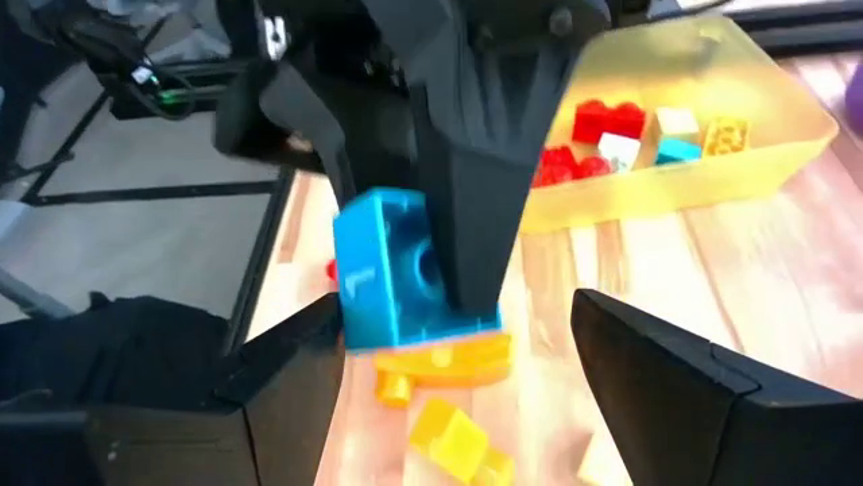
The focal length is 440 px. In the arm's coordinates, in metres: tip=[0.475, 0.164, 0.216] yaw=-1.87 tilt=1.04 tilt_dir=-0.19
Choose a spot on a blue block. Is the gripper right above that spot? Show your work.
Blue block: pixel (397, 312)
Going straight down, the gripper lands at: (472, 315)
Error right in the picture ≈ -0.013 m
Error up in the picture ≈ -0.010 m
Picture right, in the arm's axes = (cos(yaw), sin(yaw)) = (cos(-1.87), sin(-1.87)) = (-0.295, -0.956)
Picture up, in the arm's axes = (-sin(yaw), cos(yaw)) = (0.956, -0.295)
Move = error right · picture right + error up · picture up = -0.013 · (-0.295, -0.956) + (-0.010) · (0.956, -0.295) = (-0.006, 0.015) m
Target = tip + move = (0.475, 0.164) + (-0.006, 0.015) = (0.469, 0.179) m
Distance to move = √((-0.006)² + 0.015²) = 0.016 m
Lined up (within 0.02 m)? 0.016 < 0.02, so yes
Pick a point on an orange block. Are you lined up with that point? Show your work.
Orange block: pixel (465, 363)
Going straight down, the gripper lands at: (472, 315)
Error right in the picture ≈ -0.022 m
Error up in the picture ≈ 0.064 m, ignoring height (the point only appears below the landing spot because of the viewpoint)
Picture right, in the arm's axes = (cos(yaw), sin(yaw)) = (cos(-1.87), sin(-1.87)) = (-0.295, -0.956)
Picture up, in the arm's axes = (-sin(yaw), cos(yaw)) = (0.956, -0.295)
Move = error right · picture right + error up · picture up = -0.022 · (-0.295, -0.956) + 0.064 · (0.956, -0.295) = (0.068, 0.002) m
Target = tip + move = (0.475, 0.164) + (0.068, 0.002) = (0.543, 0.166) m
Distance to move = √(0.068² + 0.002²) = 0.068 m
Lined up (within 0.02 m)? 0.068 ≥ 0.02, so no
